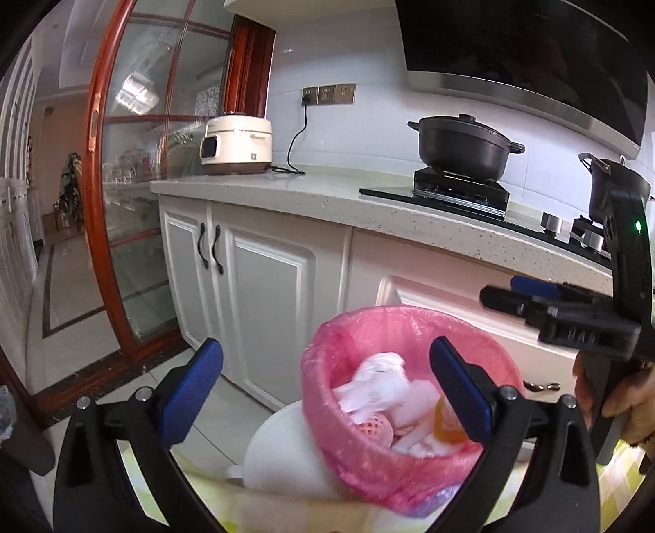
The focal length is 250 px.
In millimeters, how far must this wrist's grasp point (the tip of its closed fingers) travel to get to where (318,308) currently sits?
351

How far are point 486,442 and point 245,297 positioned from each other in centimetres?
59.9

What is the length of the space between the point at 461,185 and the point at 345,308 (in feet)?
1.15

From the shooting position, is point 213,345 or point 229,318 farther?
point 229,318

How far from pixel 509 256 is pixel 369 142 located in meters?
0.78

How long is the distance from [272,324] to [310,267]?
20.2 cm

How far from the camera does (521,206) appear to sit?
63.9 centimetres

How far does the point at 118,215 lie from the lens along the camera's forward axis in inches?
29.24

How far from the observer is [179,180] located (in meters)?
0.73

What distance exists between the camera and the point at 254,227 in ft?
1.65

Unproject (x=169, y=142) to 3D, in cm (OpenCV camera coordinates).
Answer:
(-68.5, -55.5, 84.6)

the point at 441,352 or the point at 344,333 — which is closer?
the point at 441,352

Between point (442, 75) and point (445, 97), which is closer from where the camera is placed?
point (442, 75)

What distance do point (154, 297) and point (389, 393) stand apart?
1.16m

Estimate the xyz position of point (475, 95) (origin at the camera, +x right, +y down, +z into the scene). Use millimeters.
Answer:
(484, -568, 568)

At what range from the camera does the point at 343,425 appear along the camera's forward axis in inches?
6.60

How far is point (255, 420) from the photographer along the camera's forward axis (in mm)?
772

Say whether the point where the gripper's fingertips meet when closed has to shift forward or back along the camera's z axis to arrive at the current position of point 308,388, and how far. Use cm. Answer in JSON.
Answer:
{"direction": "forward", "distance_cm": 7.5}

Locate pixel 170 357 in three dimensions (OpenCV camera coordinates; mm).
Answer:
(-759, 425, 1014)

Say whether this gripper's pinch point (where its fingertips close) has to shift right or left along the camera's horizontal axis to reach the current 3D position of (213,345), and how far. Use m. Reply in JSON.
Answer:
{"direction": "left", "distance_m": 0.051}

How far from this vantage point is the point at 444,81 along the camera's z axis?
0.58 metres

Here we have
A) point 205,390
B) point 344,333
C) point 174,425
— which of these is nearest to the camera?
point 174,425

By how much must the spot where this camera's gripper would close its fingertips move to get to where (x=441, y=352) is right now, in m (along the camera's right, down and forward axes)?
(0.051, 0.002, -0.031)

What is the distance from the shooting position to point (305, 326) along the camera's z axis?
20.39 inches

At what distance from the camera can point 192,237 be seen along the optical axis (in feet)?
2.15

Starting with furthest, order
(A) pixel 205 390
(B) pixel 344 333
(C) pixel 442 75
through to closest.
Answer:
1. (C) pixel 442 75
2. (B) pixel 344 333
3. (A) pixel 205 390

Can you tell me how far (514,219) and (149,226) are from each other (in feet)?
4.12
